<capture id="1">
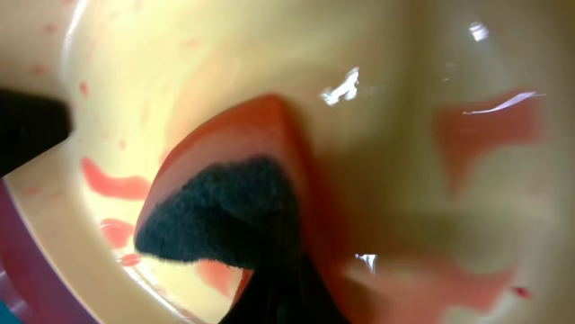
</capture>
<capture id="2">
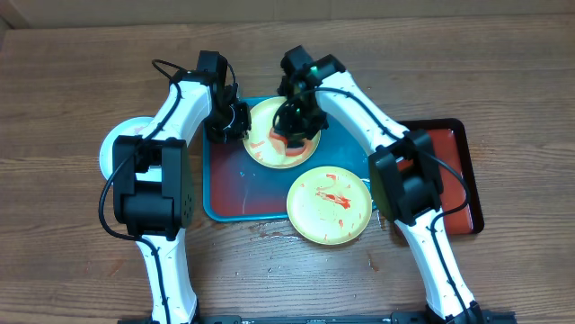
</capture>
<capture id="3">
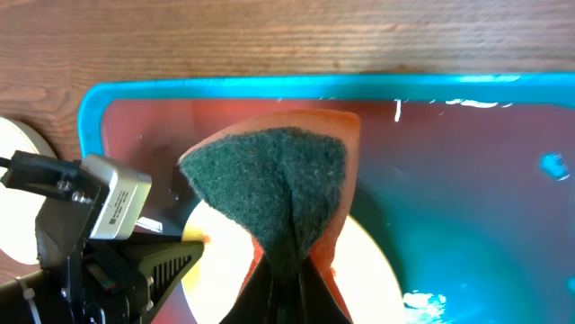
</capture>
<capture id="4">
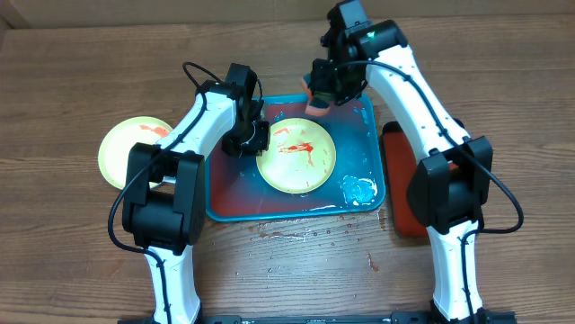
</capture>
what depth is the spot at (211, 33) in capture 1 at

Its depth is about 8.4 cm.

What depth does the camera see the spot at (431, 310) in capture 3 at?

Approximately 20.1 cm.

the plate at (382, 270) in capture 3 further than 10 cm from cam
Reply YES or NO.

YES

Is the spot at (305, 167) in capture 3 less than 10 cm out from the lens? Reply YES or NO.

YES

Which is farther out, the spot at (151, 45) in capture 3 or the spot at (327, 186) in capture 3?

The spot at (151, 45) in capture 3, it's more distant.

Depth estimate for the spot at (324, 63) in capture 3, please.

19.7 cm or so.

